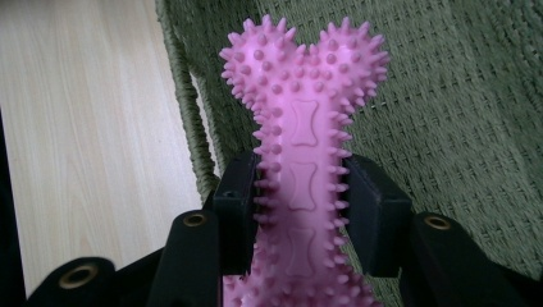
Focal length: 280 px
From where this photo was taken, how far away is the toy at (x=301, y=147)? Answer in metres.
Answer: I'd say 0.080 metres.
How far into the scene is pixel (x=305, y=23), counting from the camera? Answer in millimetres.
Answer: Maybe 268 millimetres.
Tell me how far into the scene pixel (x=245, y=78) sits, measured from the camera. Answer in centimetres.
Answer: Maybe 8.6 centimetres.
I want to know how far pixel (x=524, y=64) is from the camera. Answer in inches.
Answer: Depth: 9.3 inches.
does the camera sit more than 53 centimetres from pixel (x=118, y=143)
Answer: no
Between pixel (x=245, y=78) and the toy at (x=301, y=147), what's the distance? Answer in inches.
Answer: Best guess: 1.1 inches.
